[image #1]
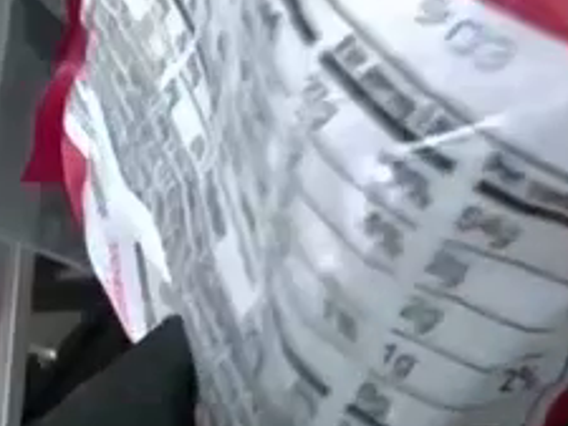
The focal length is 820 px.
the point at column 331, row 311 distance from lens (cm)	6.5
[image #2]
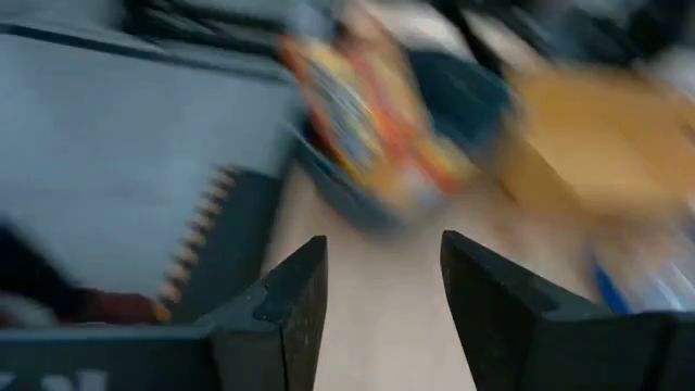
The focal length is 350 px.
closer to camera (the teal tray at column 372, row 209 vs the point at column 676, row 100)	teal tray at column 372, row 209
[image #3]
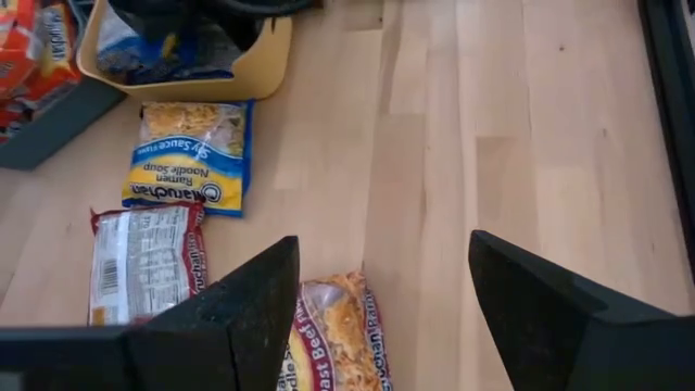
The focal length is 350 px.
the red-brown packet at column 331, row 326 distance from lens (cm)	26.2
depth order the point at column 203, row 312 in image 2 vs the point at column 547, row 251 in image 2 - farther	point at column 547, row 251 in image 2
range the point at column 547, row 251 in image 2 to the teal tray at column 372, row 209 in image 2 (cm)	17.9
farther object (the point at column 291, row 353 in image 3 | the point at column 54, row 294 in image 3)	point at column 54, row 294 in image 3
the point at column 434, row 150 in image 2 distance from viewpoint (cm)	34.8
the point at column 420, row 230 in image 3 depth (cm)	30.5
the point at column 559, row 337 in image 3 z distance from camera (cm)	6.6
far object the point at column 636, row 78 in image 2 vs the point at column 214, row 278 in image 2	point at column 636, row 78 in image 2
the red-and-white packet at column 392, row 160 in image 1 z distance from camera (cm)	5.7
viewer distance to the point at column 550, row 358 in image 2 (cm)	5.7
